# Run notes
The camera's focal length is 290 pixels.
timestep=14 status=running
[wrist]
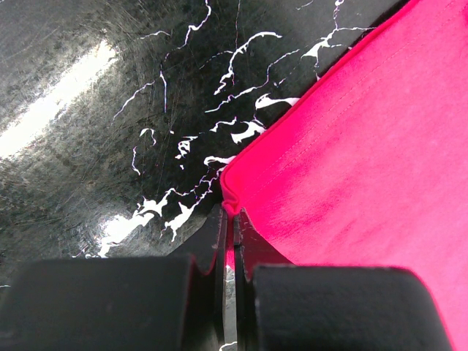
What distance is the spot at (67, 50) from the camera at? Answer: around 0.113 m
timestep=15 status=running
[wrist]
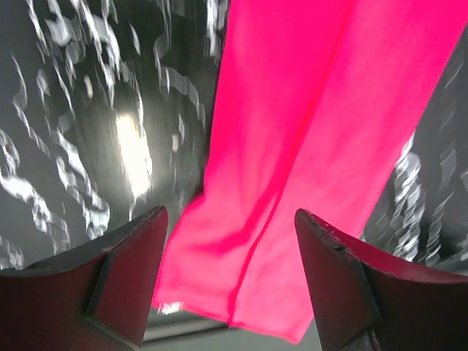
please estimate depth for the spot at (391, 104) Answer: around 0.292 m
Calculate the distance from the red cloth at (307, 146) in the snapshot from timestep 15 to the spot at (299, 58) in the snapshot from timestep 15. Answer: around 0.085 m
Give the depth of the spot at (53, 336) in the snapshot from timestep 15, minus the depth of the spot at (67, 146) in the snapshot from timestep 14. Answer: -0.063 m
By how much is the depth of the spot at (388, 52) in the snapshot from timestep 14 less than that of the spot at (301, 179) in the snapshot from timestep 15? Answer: 0.158 m
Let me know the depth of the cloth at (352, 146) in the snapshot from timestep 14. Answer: around 0.154 m
